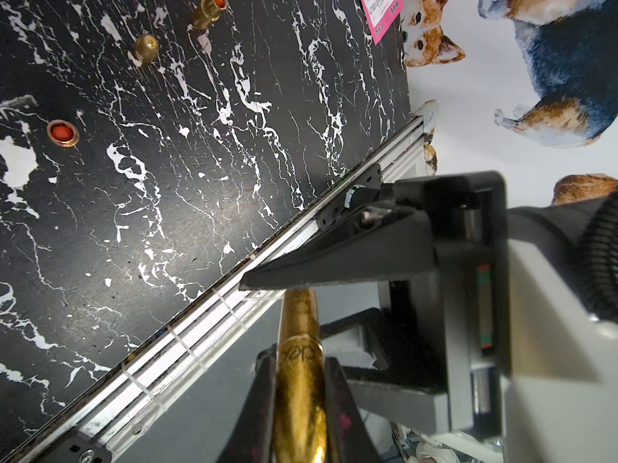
does the camera sit more than 10 centimetres from the marble table at 143,200
1. No 2. Yes
Answer:
2
How much distance lies between pixel 14,179 and the marble table at 143,200, point to point?
1. 4.8 centimetres 2. 10.0 centimetres 3. 20.9 centimetres
Answer:
2
Give me the direct distance from pixel 60,356 to pixel 94,210.
1. 15.1 centimetres 2. 50.0 centimetres 3. 27.5 centimetres
Answer:
1
